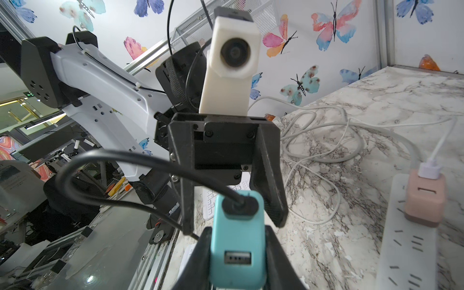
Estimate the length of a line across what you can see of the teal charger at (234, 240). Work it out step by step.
True size: about 2.4 cm
Edge pixels: (211, 240), (265, 240)
Size in pixels = 265 - 211 = 54 px
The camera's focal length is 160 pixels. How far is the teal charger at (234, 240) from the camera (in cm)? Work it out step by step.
Depth = focal length * true size / size in pixels = 160 * 2.4 / 54 = 7.1 cm
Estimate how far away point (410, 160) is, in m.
0.27
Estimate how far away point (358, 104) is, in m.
0.44
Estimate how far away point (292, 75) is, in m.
0.60
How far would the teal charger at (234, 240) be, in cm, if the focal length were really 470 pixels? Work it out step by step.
Depth = focal length * true size / size in pixels = 470 * 2.4 / 54 = 20.9 cm
